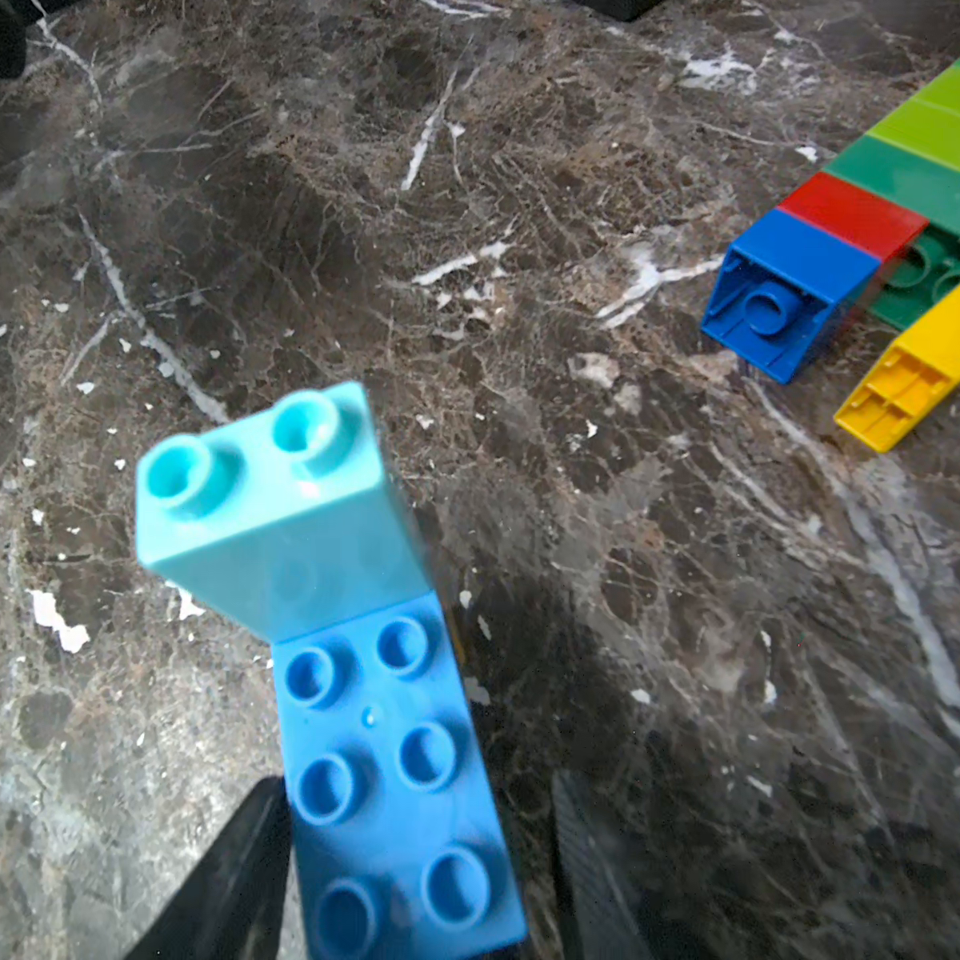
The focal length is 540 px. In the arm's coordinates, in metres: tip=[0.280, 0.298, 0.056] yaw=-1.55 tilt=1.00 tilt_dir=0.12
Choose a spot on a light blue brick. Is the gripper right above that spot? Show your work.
Light blue brick: pixel (266, 514)
Spot straight below the gripper: (413, 800)
Error right in the image ≈ -0.009 m
Error up in the image ≈ 0.026 m
Image right, in the arm's axes = (cos(yaw), sin(yaw)) = (cos(-1.55), sin(-1.55)) = (0.021, -1.000)
Image up, in the arm's axes = (-sin(yaw), cos(yaw)) = (1.000, 0.021)
Move = error right · image right + error up · image up = -0.009 · (0.021, -1.000) + 0.026 · (1.000, 0.021) = (0.026, 0.010) m
Goal = tip + move = (0.280, 0.298) + (0.026, 0.010) = (0.306, 0.308) m
Length of the move = √(0.026² + 0.010²) = 0.028 m
Lined up (within 0.02 m)? 0.028 ≥ 0.02, so no
